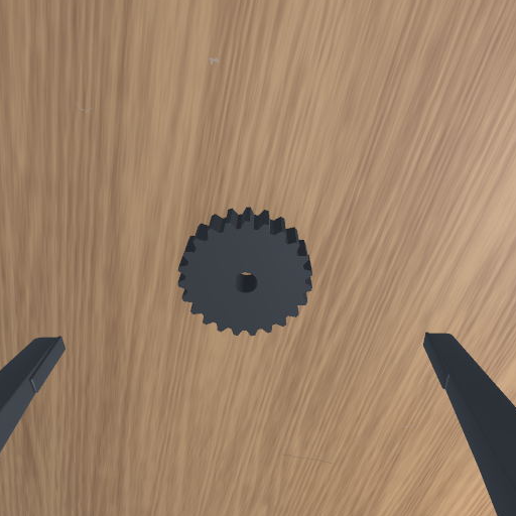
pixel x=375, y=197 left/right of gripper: right
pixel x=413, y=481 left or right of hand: right
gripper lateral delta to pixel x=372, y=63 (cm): right: 3.6
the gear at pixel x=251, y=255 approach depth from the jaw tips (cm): 2.0
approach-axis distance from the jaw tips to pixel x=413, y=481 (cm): 3.1
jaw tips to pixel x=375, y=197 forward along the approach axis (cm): 3.2
